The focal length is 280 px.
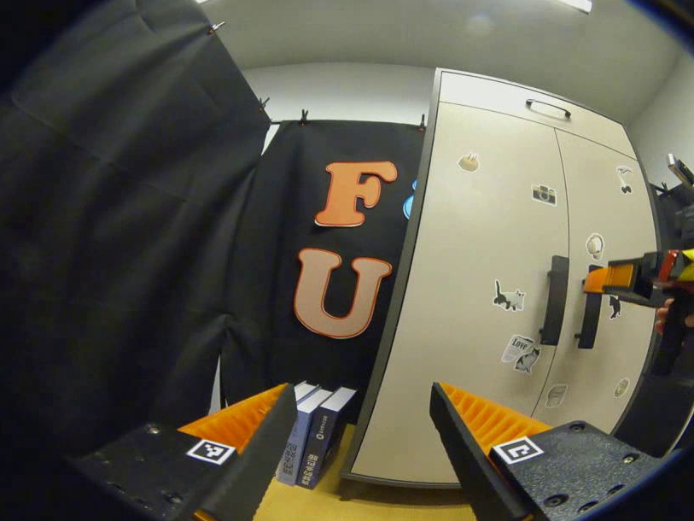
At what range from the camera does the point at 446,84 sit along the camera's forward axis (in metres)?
0.469

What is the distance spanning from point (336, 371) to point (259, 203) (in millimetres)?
783

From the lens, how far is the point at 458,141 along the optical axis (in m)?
0.422

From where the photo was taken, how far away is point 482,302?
1.166ft

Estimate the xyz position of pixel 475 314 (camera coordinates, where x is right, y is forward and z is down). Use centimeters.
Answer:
(18.3, 35.4, 9.0)

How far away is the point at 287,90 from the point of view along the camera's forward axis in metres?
1.676

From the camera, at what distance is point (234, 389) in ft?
3.042

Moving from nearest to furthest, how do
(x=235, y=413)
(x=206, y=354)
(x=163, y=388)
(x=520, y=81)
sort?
(x=235, y=413) → (x=163, y=388) → (x=206, y=354) → (x=520, y=81)

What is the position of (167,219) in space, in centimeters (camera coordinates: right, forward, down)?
(-52.7, 66.8, -13.2)

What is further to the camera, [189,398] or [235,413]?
[189,398]

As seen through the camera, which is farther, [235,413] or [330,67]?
[330,67]

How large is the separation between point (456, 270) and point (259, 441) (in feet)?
1.167

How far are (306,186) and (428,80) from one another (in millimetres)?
1409

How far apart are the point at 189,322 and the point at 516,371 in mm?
922

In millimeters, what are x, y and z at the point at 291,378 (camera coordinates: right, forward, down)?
(-219, 950, 516)

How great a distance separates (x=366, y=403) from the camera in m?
0.359

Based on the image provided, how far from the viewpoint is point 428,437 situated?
1.064 feet

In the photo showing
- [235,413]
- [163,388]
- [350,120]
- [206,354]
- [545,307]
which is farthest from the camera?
[350,120]

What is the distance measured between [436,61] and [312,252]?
6.364 feet

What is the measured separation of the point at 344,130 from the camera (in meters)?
1.088

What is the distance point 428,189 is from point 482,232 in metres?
0.118

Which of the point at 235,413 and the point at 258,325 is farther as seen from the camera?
the point at 258,325

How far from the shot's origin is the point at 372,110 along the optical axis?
1.465 meters
